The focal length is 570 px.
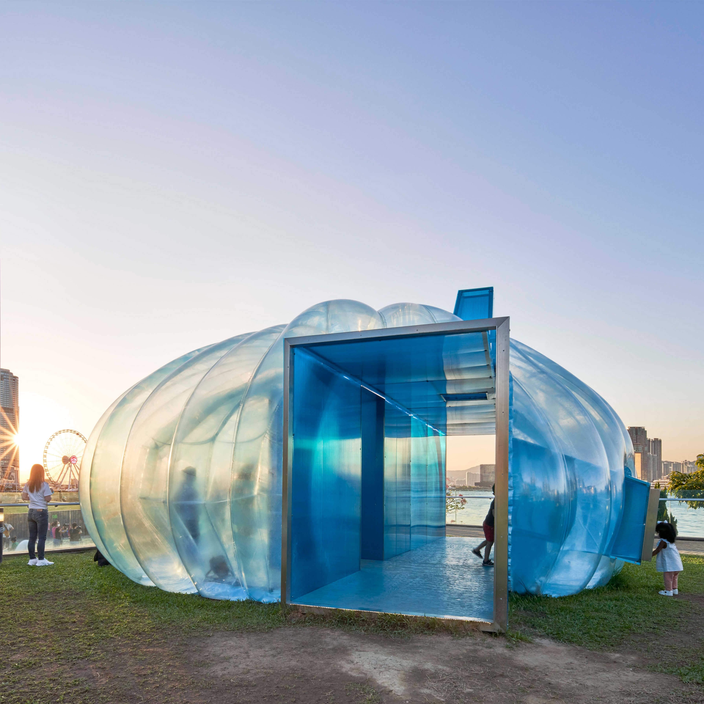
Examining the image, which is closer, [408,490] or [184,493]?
[184,493]

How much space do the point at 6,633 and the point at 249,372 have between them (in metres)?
4.50

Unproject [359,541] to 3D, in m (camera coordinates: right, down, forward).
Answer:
(0.13, 3.48, 10.46)

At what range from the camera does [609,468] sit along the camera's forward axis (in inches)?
367

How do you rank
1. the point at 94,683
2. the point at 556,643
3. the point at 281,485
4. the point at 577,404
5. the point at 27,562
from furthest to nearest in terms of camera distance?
1. the point at 27,562
2. the point at 577,404
3. the point at 281,485
4. the point at 556,643
5. the point at 94,683

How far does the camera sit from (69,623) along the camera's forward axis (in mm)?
7121

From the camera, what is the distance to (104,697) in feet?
15.5

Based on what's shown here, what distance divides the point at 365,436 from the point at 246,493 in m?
4.51

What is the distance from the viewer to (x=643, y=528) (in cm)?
873

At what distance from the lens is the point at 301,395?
805 centimetres

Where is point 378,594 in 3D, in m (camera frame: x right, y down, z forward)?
(0.37, 3.45, 8.15)

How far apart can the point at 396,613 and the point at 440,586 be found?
2.28 meters

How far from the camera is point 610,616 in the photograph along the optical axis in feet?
24.7

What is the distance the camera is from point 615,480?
9.41m

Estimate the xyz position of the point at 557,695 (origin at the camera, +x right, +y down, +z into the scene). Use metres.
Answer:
(1.72, 2.86, 4.76)

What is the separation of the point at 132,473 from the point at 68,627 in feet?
8.57

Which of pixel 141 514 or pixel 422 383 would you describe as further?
pixel 422 383

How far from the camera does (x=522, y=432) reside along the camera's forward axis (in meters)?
8.83

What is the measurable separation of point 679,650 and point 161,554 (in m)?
6.95

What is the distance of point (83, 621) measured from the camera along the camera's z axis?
23.7 feet

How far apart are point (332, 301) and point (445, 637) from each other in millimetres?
5202

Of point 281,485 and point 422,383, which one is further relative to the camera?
point 422,383

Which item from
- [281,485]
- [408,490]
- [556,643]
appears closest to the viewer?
[556,643]
